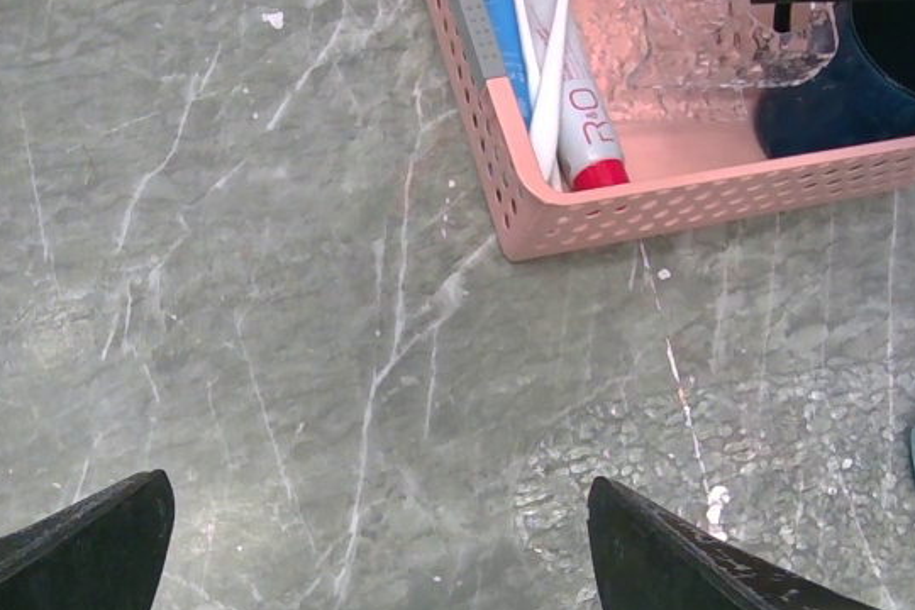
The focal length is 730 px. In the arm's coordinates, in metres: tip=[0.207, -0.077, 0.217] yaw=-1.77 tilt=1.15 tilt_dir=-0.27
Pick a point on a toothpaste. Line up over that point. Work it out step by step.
Toothpaste: pixel (590, 151)
Where the gripper would land: (324, 550)
Offset right in the image ~ 0.128 m
Offset up in the image ~ 0.202 m
Image right, in the arm's axes = (cos(yaw), sin(yaw)) = (cos(-1.77), sin(-1.77)) = (-0.198, -0.980)
Image up, in the arm's axes = (-sin(yaw), cos(yaw)) = (0.980, -0.198)
Move = offset right * image right + offset up * image up = 0.128 * (-0.198, -0.980) + 0.202 * (0.980, -0.198) = (0.173, -0.165) m
Goal = tip + move = (0.207, -0.077) + (0.173, -0.165) = (0.380, -0.242) m
Distance to move = sqrt(0.173**2 + (-0.165)**2) = 0.239 m
Already lined up (within 0.02 m)? 0.239 >= 0.02, so no
